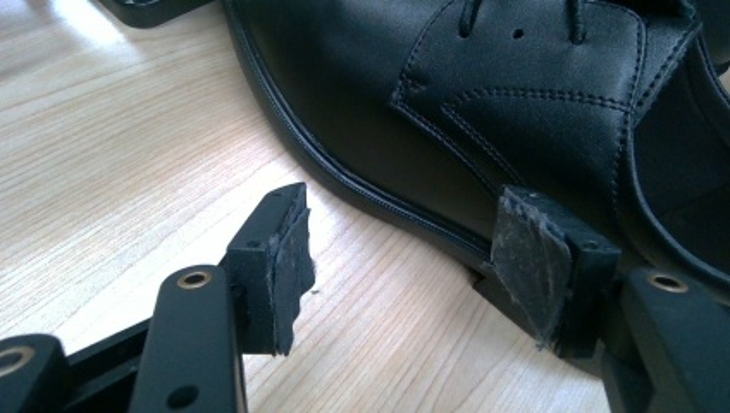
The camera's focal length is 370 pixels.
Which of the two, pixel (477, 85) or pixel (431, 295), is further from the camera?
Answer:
pixel (431, 295)
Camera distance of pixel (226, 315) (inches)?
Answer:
2.4
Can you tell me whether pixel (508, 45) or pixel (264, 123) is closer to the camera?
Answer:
pixel (508, 45)
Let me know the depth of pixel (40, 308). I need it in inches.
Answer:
5.1
